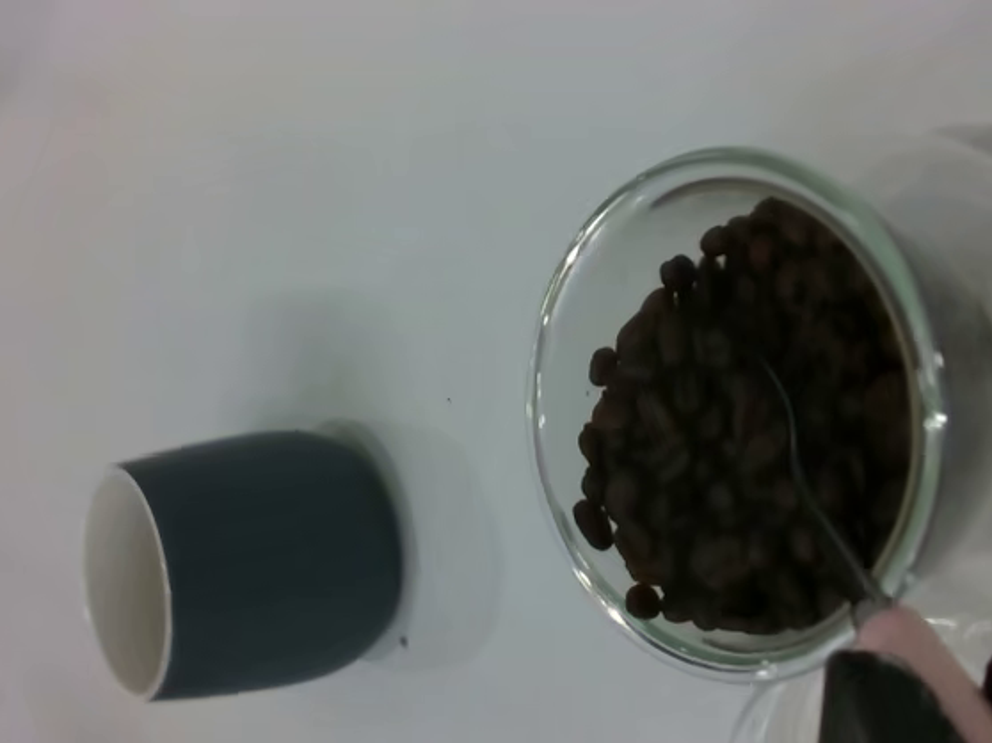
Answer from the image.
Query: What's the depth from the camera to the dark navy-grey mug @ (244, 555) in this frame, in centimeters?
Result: 35.0 cm
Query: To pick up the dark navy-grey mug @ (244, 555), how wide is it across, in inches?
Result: 4.4 in
